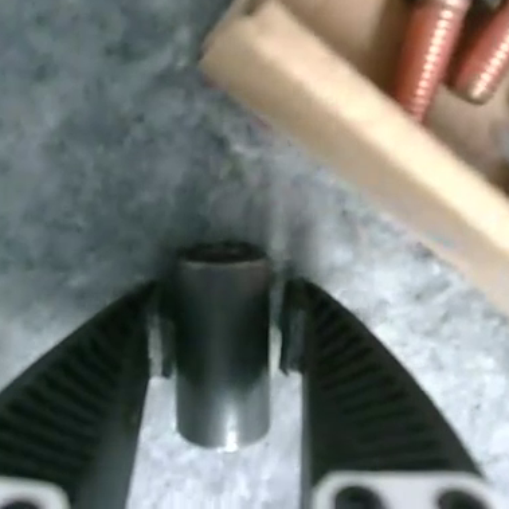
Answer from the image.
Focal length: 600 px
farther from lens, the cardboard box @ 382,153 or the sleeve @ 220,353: the sleeve
